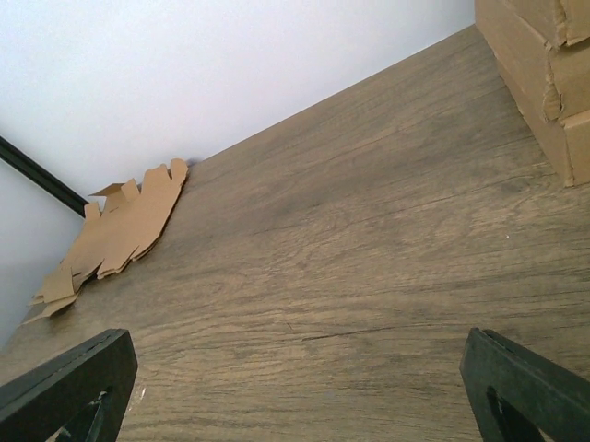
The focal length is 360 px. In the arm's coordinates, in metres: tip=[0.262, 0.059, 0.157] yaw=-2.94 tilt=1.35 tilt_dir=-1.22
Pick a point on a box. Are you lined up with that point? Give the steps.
Box: at (549, 74)
Where the gripper would land if it went straight down: below the picture
Offset right in the picture ≈ 0.128 m
Offset up in the picture ≈ 0.151 m
Picture right, in the arm's axes = (cos(yaw), sin(yaw)) = (cos(-2.94), sin(-2.94)) = (-0.980, -0.200)
Picture up, in the arm's axes = (-sin(yaw), cos(yaw)) = (0.200, -0.980)
Move = offset right × picture right + offset up × picture up = 0.128 × (-0.980, -0.200) + 0.151 × (0.200, -0.980) = (-0.095, -0.174) m
Goal = tip + move = (0.262, 0.059) + (-0.095, -0.174) = (0.167, -0.115) m
Length of the move = √((-0.095)² + (-0.174)²) = 0.198 m
Lined up (within 0.02 m)? 0.198 ≥ 0.02, so no
